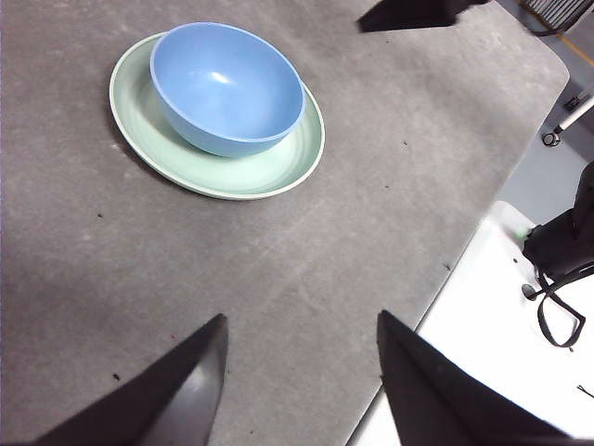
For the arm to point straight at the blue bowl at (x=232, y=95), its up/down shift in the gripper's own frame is four centimetres up.
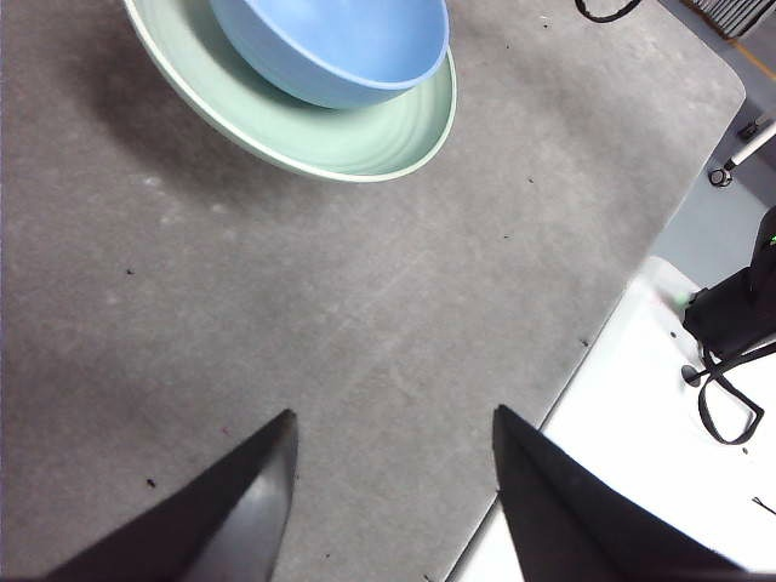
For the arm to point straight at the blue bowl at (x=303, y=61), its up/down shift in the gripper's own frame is eight centimetres up.
